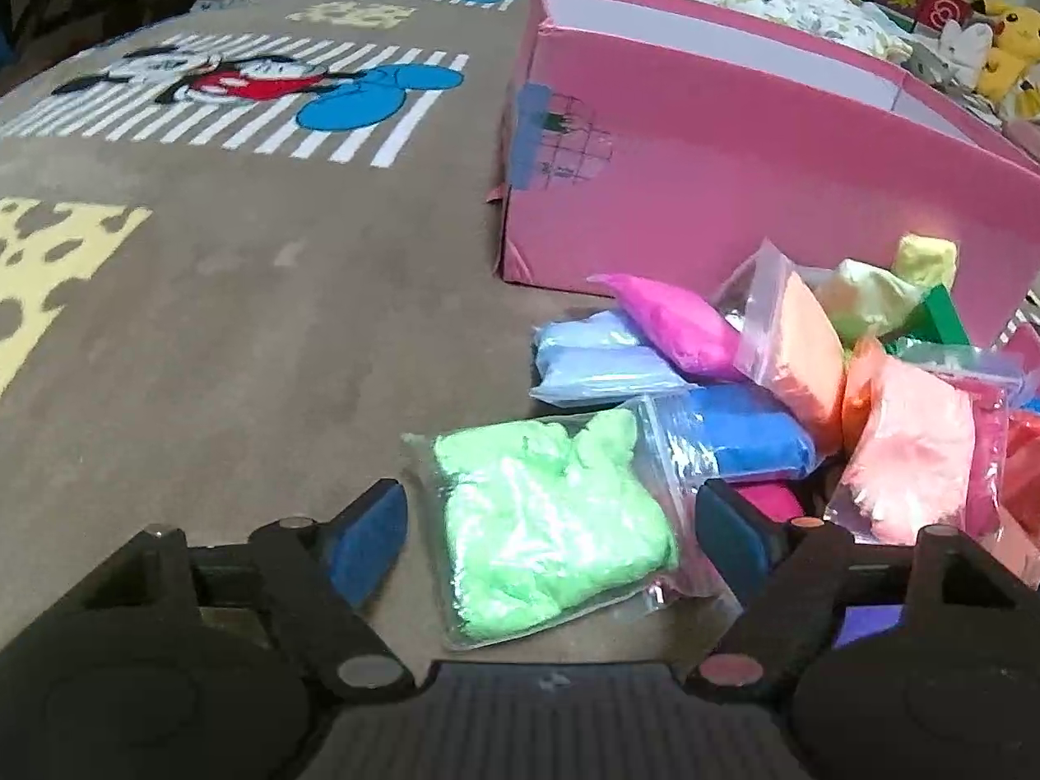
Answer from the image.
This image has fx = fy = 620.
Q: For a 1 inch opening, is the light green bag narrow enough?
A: No
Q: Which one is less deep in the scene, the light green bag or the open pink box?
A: Of the open pink box and the light green bag, the one nearer the lens is the light green bag.
